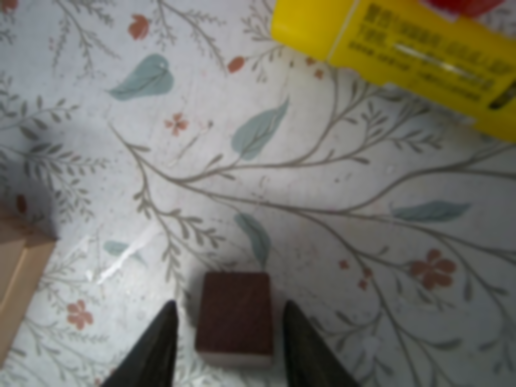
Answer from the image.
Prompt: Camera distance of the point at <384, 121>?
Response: 9.9 cm

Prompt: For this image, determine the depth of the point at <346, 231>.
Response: 9.9 cm

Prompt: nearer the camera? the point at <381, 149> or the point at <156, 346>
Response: the point at <156, 346>

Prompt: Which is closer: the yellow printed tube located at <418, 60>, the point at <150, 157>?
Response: the yellow printed tube located at <418, 60>

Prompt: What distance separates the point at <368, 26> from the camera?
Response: 7.5 cm

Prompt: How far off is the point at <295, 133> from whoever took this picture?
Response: 9.9 cm

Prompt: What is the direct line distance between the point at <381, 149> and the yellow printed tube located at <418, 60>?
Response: 3.2 cm

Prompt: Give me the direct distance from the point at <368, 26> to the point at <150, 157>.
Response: 9.8 cm

